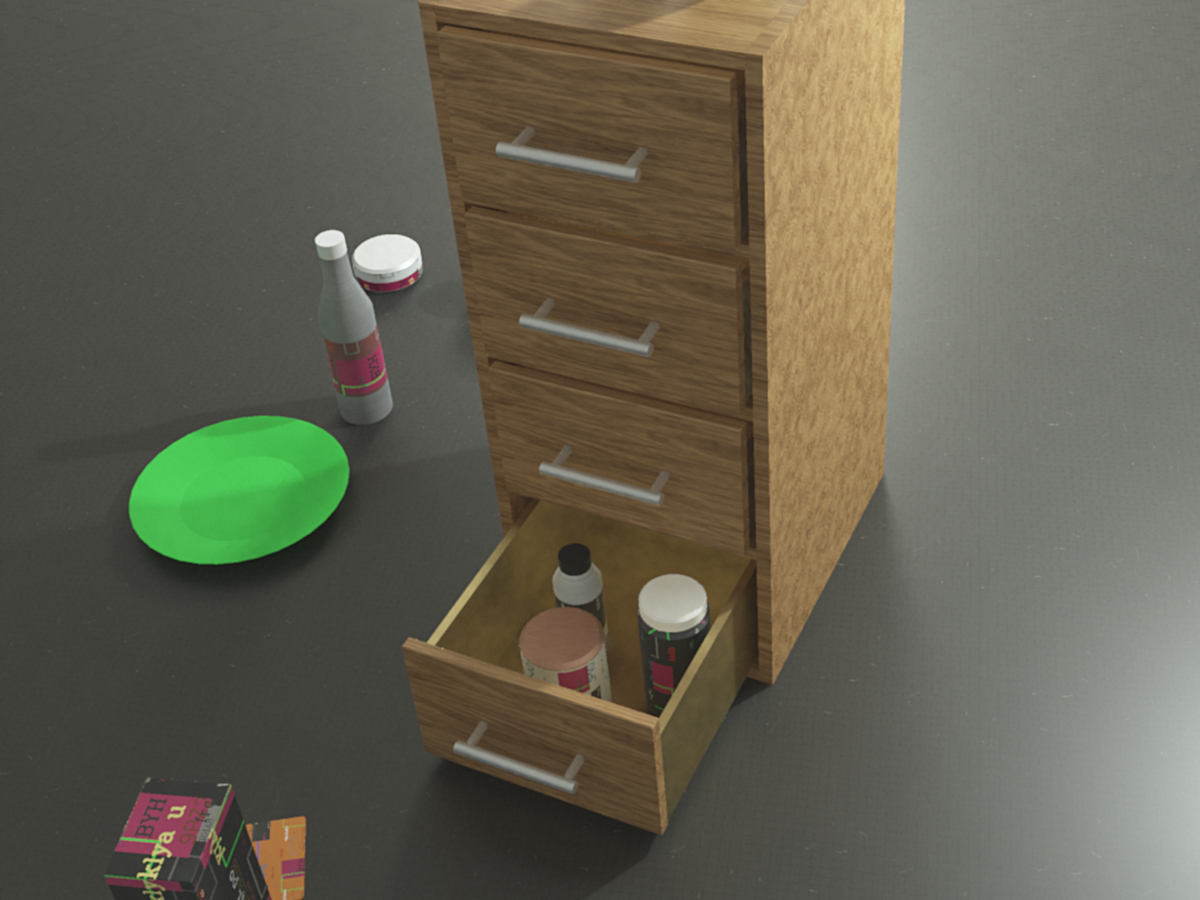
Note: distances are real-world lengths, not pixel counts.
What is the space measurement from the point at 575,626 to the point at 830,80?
1.672 ft

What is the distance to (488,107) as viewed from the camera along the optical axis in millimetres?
1254

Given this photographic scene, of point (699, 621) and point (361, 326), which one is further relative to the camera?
point (361, 326)

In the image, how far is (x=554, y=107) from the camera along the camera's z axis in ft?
4.021

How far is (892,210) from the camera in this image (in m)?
1.537

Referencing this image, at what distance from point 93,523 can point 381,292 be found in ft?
1.574

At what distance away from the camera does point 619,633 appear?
1593mm

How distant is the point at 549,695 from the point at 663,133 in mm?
464

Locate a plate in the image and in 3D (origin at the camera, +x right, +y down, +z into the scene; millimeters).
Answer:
(239,489), at (-391, 43, 1813)

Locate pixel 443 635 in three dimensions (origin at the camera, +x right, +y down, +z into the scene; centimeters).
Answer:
(-13.6, 16.2, 145.7)

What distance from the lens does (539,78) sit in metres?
1.215

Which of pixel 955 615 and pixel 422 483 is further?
pixel 422 483

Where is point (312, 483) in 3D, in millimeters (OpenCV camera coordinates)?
(-311, 36, 1807)

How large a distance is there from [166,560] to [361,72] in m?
1.047

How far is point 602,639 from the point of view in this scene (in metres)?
1.443

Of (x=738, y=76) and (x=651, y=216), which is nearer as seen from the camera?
(x=651, y=216)

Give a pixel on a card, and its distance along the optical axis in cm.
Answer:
[281, 855], 144.7 cm

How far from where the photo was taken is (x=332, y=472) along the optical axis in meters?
1.806

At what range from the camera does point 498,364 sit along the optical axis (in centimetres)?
143.9
